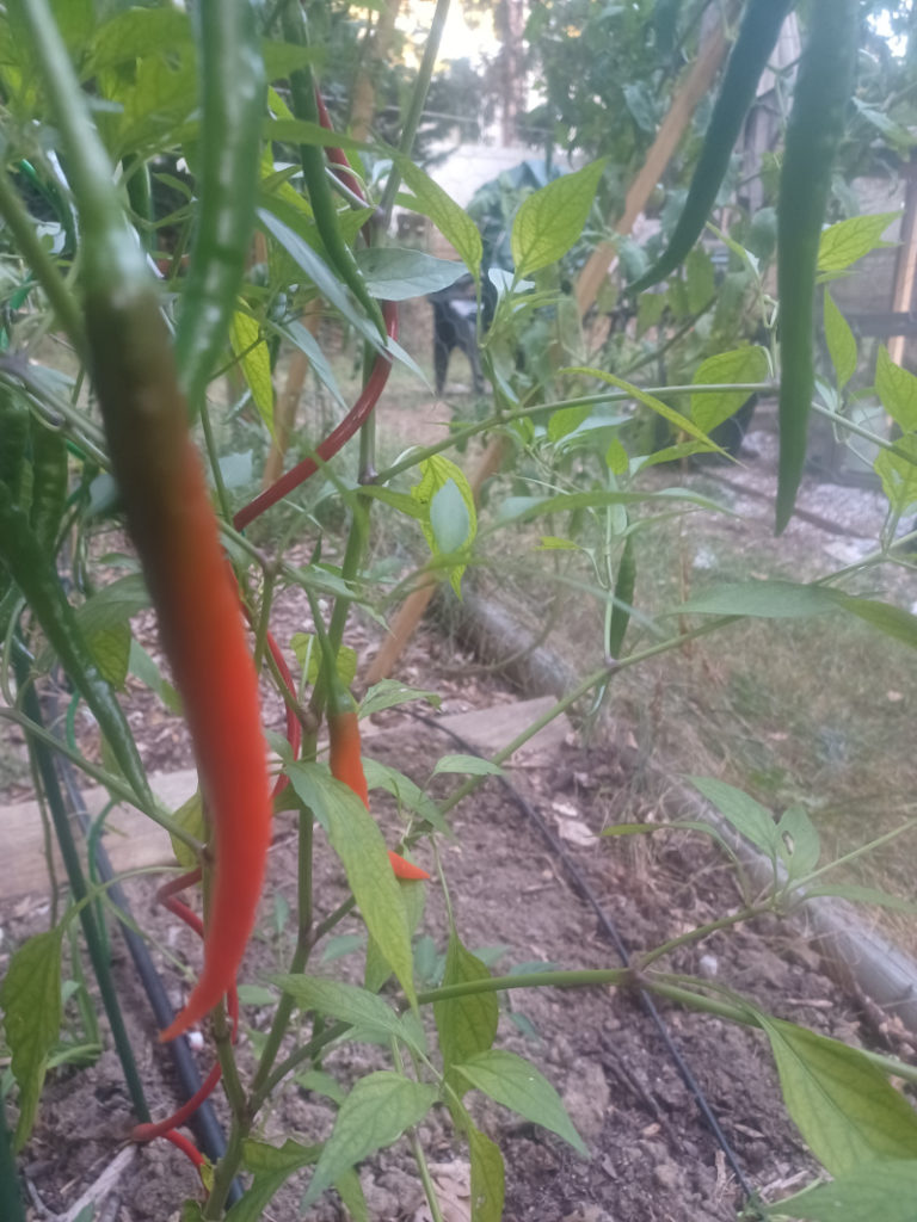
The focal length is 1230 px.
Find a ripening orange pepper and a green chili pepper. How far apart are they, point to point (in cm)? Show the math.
Ripening orange pepper: at (191, 612), depth ≈ 23.0 cm
Green chili pepper: at (48, 485), depth ≈ 39.0 cm
Difference in the image plane ≈ 9.0 cm
Depth difference = 39.0 - 23.0 = 16.0 cm
Total distance = sqrt(difference in the image plane^2 + depth difference^2) = sqrt(9.0^2 + 16.0^2) = 18.4 cm
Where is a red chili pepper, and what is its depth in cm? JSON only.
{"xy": [351, 750], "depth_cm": 45.0}
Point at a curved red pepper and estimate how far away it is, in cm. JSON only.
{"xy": [333, 437], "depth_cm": 46.3}
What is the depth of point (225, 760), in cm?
24.6
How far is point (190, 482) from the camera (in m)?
0.223
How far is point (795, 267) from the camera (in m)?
0.338
